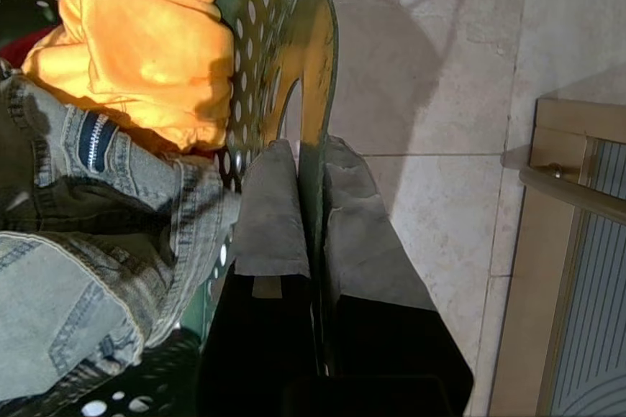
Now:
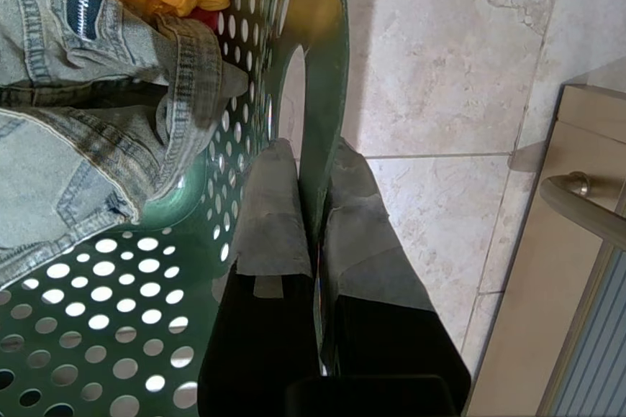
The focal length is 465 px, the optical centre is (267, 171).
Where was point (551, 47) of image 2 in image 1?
[523, 70]
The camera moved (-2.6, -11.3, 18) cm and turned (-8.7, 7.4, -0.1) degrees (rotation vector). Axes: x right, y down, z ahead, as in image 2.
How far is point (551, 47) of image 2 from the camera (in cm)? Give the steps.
Match in image 1: (523, 70)
Lens distortion: small
With the camera's turn undone = (523, 70) rotated by (8.7, -7.4, 0.1) degrees = (459, 2)
Shift in x = 459 − 551 = -92 px
Pixels from centre = 459 − 267 = 192 px
Depth = (focal length × move right − pixels from centre × move ahead) ÷ shift = (465 × (-2.6) − 192 × 18) ÷ (-92) = (-1209 − 3456) ÷ (-92) = -4665 ÷ (-92) = 50.7 cm
